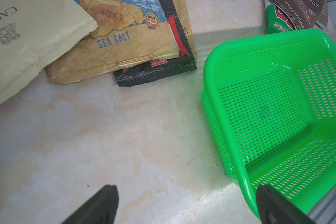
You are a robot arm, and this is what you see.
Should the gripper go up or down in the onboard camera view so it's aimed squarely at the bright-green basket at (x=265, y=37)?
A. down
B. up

B

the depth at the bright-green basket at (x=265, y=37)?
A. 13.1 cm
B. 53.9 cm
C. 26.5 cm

C

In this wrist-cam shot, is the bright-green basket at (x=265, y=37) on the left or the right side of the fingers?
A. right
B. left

A

